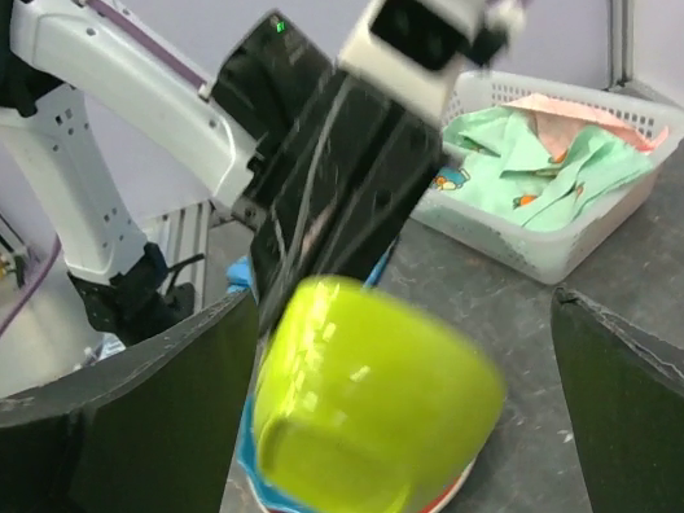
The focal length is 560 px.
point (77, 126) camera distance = 48.9 centimeters
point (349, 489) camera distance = 20.9 centimeters
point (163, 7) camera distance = 75.2 centimeters
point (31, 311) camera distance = 84.4 centimeters
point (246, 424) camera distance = 50.8 centimeters
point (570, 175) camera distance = 60.5 centimeters
